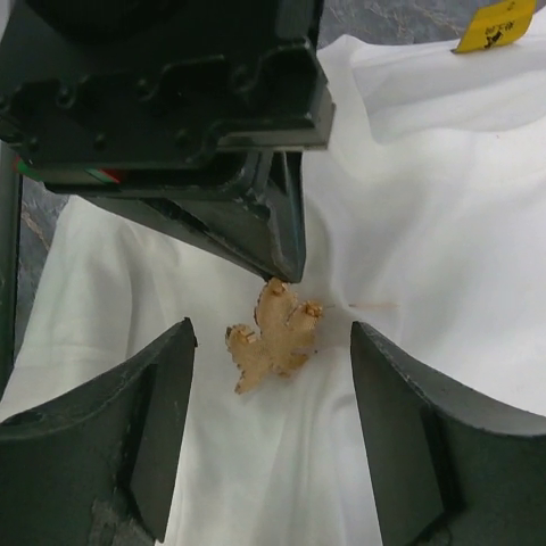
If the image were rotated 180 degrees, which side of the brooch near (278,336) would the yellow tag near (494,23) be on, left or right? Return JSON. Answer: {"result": "left"}
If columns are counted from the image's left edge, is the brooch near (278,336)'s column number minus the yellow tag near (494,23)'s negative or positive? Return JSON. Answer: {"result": "negative"}
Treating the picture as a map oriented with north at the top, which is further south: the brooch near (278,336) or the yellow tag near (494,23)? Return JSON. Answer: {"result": "the brooch"}
